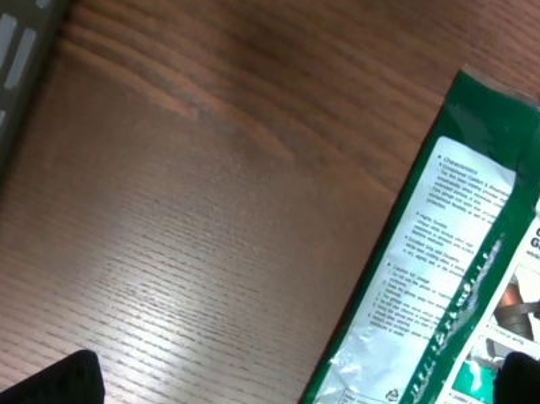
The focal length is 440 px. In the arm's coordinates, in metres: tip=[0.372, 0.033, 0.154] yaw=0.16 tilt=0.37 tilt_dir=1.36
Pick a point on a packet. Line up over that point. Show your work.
Packet: pixel (519, 195)
Spot straight below the gripper: (254, 248)
Gap right in the picture: about 0.154 m
Gap up in the picture: about 0.032 m
Picture right, in the arm's axes = (cos(yaw), sin(yaw)) = (cos(0.16), sin(0.16)) = (0.987, 0.159)
Picture up, in the arm's axes = (-sin(yaw), cos(yaw)) = (-0.159, 0.987)
Move = gap right * picture right + gap up * picture up = 0.154 * (0.987, 0.159) + 0.032 * (-0.159, 0.987) = (0.147, 0.056) m
New position = tip + move = (0.372, 0.033) + (0.147, 0.056) = (0.519, 0.089) m
Distance to move = sqrt(0.147^2 + 0.056^2) = 0.157 m
Lined up already (within 0.02 m)? 0.157 >= 0.02, so no
